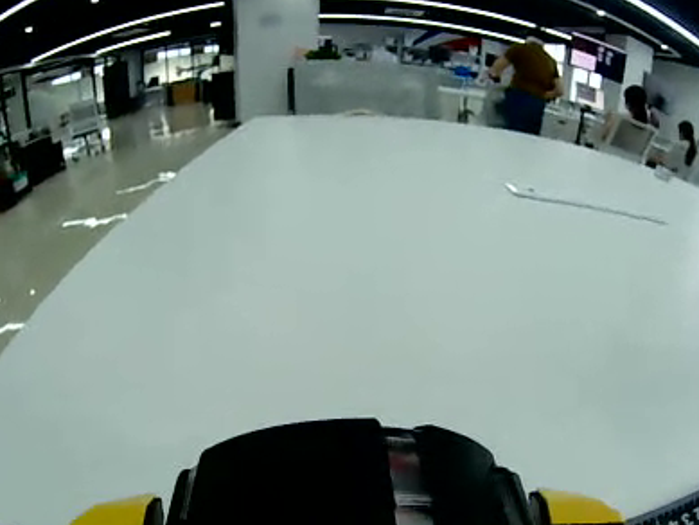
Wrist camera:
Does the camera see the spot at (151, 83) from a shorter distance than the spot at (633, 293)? No
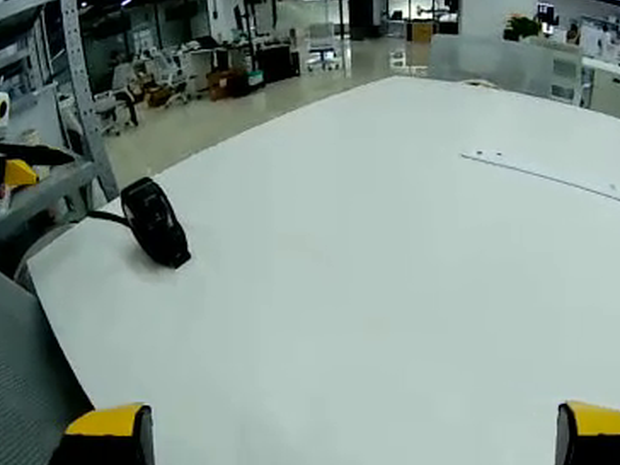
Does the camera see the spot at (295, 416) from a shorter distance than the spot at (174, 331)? Yes
